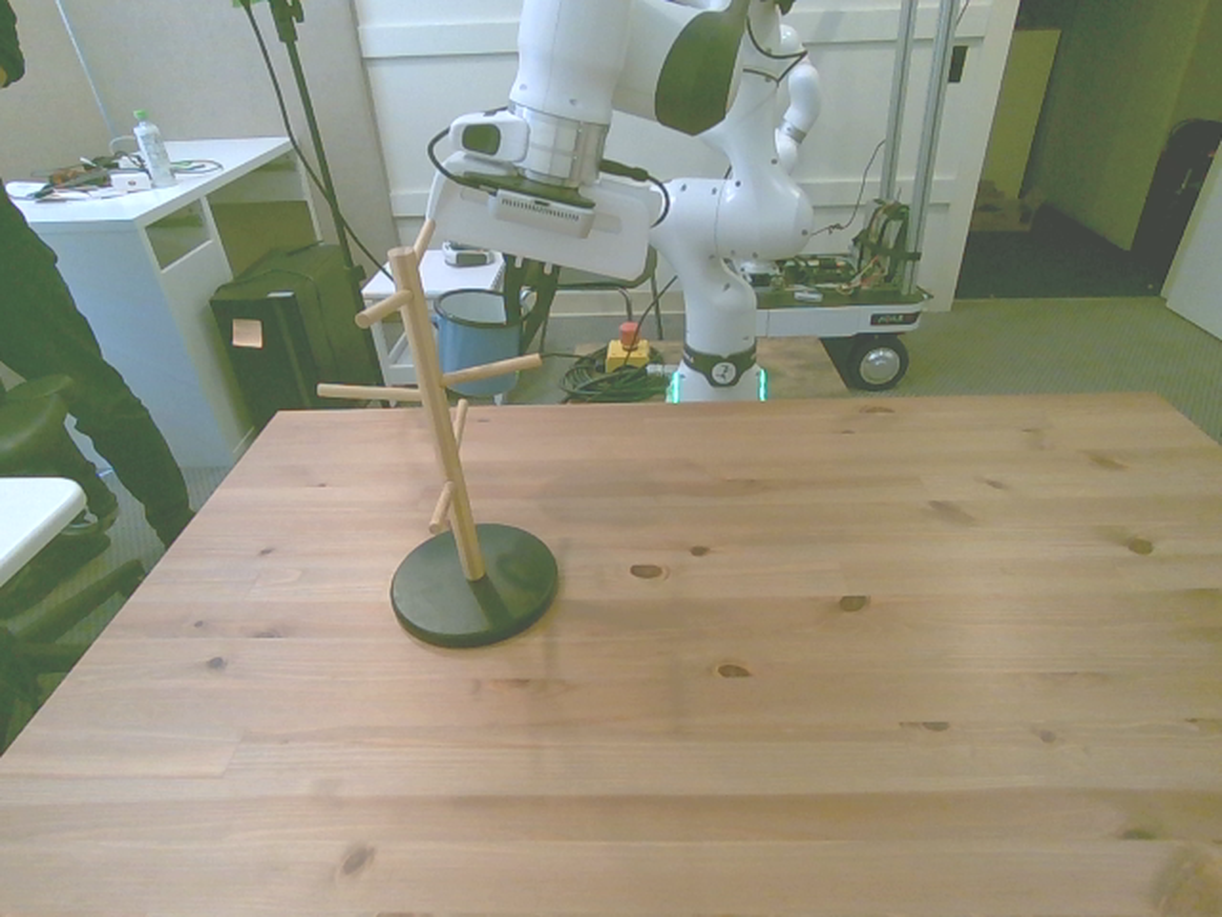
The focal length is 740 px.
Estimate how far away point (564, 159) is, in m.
0.60
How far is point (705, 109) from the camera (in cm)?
64.2
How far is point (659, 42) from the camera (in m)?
0.62
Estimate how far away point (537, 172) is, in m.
0.62
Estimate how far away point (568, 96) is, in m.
0.58
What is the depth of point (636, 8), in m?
0.62
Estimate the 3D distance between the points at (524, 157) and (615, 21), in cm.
12.2
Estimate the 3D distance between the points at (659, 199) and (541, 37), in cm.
16.4
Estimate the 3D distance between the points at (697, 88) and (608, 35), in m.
0.10
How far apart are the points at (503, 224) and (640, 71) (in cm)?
17.4
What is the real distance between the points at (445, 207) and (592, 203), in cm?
12.9
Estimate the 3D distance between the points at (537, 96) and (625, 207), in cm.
11.6
